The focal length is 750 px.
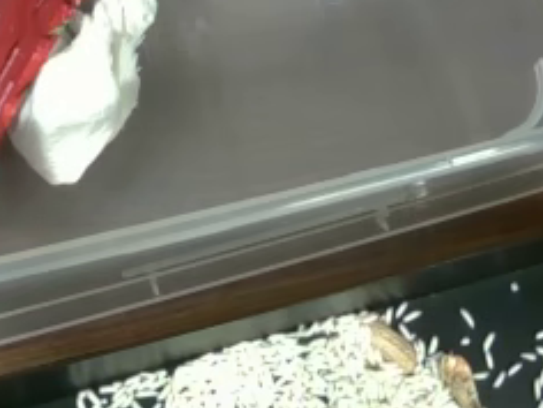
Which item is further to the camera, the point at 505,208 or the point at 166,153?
the point at 505,208

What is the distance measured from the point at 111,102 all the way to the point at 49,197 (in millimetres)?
47

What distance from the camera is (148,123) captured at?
0.259 m

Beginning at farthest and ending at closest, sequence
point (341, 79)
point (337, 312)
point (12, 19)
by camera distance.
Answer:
point (341, 79), point (337, 312), point (12, 19)

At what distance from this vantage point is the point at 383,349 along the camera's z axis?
10.13 inches

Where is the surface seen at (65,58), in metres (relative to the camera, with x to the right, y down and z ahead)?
(-0.061, -0.043, 0.214)

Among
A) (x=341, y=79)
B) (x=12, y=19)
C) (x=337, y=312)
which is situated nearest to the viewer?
(x=12, y=19)

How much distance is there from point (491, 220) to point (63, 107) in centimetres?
15.8

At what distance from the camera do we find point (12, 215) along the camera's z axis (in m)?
0.240

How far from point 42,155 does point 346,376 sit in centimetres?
12.2

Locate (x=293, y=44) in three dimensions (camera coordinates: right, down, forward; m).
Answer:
(0.007, -0.059, 0.278)

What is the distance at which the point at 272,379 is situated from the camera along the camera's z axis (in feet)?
0.812

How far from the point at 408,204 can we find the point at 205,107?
0.079 m

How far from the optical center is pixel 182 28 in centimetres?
27.0

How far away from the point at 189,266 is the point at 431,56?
123 millimetres

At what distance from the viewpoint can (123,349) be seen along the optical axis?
22.4 centimetres

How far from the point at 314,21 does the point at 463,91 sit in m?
0.062

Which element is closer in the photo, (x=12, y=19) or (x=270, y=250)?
(x=12, y=19)

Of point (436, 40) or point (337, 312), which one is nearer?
point (337, 312)

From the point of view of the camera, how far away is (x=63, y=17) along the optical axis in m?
0.219

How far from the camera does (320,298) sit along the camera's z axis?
243 mm

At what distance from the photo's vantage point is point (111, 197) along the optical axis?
0.818 ft

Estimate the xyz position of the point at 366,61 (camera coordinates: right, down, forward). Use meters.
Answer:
(0.035, -0.054, 0.283)
